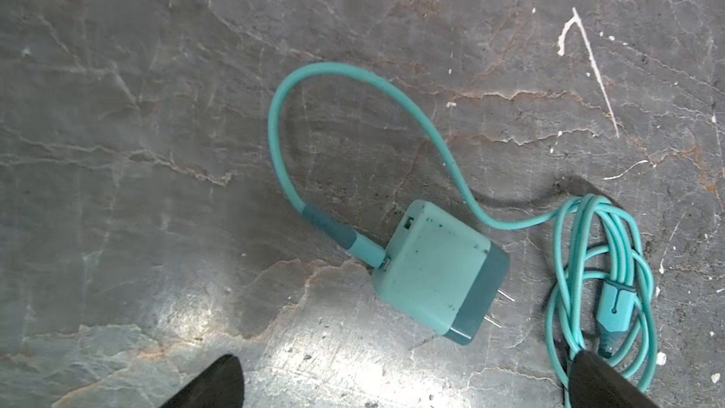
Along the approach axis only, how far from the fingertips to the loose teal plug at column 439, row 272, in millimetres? approx. 43 millimetres
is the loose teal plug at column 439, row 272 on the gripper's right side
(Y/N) Y
